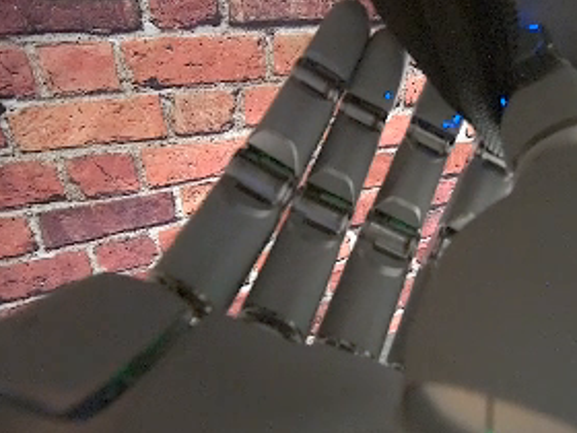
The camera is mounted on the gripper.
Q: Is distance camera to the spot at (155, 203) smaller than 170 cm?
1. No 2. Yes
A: 2. Yes
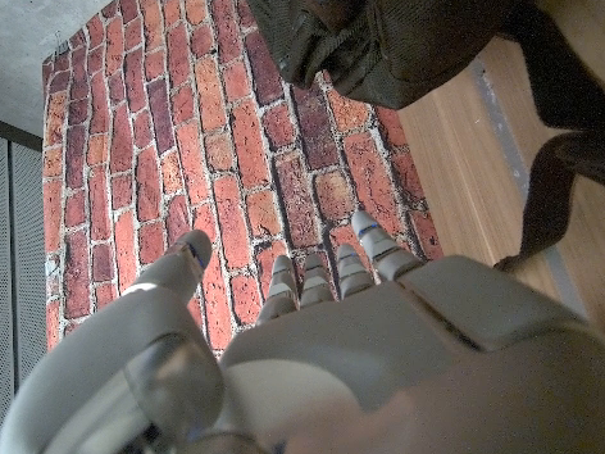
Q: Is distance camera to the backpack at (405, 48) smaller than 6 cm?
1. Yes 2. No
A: 2. No
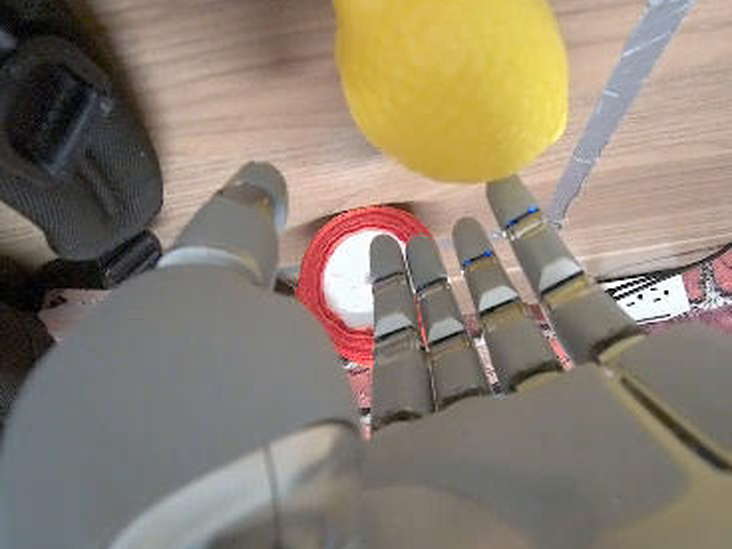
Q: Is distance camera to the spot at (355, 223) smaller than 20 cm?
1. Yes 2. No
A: 2. No
